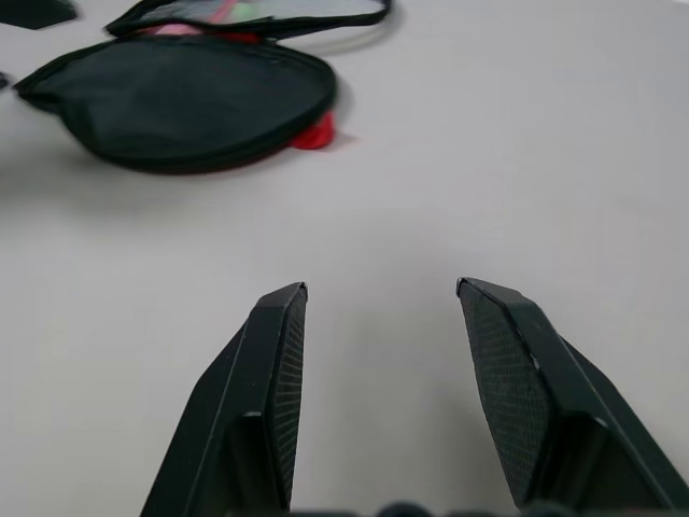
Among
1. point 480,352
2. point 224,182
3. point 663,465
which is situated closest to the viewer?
point 663,465

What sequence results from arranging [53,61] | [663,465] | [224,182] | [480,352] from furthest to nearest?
1. [53,61]
2. [224,182]
3. [480,352]
4. [663,465]

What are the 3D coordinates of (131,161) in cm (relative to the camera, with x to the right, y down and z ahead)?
(-12.0, -5.6, 24.4)

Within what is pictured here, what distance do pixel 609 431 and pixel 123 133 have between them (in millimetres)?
280

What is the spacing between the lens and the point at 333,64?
319mm

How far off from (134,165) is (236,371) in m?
0.22

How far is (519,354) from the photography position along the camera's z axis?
68 millimetres

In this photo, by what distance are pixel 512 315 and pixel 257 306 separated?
46 millimetres

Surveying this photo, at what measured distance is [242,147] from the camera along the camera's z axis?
9.39 inches

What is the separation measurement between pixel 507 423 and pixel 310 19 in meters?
0.32

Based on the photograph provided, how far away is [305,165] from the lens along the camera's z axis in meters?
0.24

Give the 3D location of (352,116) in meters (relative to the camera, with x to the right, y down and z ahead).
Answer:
(0.009, -0.090, 0.270)

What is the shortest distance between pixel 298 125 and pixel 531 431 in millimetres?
217

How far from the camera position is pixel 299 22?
310 mm

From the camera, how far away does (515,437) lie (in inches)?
2.77

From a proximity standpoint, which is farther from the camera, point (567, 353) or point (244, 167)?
point (244, 167)

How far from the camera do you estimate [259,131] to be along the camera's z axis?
247 mm

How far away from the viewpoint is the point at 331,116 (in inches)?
10.20

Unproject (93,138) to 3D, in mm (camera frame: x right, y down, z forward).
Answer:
(-151, -74, 258)

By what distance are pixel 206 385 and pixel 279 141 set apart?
0.20 meters

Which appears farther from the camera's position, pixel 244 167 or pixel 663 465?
pixel 244 167

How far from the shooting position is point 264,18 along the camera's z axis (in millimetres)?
315
